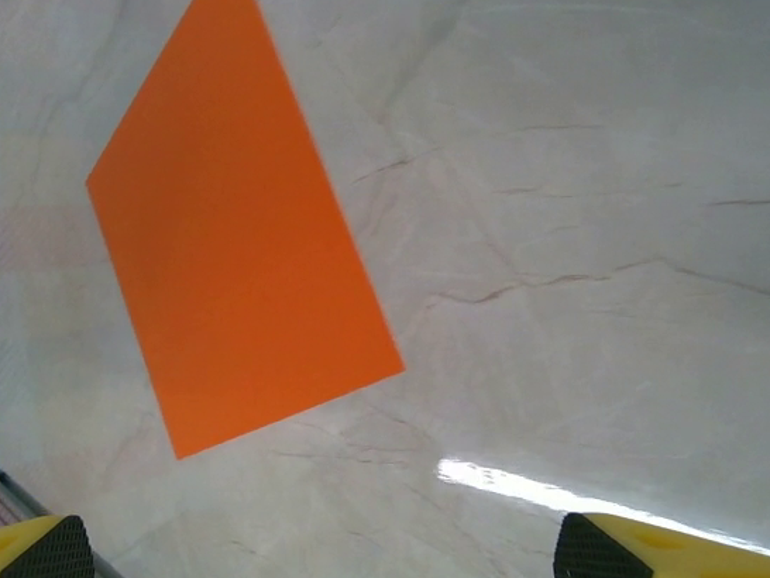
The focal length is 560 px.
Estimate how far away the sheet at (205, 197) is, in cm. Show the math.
Physical size ≈ 18.9 cm
Edges: (153, 66), (292, 415)
Size in the image = √((292 - 153)² + (415 - 66)²) = 376 px
Distance = focal length × physical size / size in the image = 560 × 18.9 / 376 = 28.1 cm
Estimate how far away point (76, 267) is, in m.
0.394
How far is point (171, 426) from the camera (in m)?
0.335
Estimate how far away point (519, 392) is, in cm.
17.0
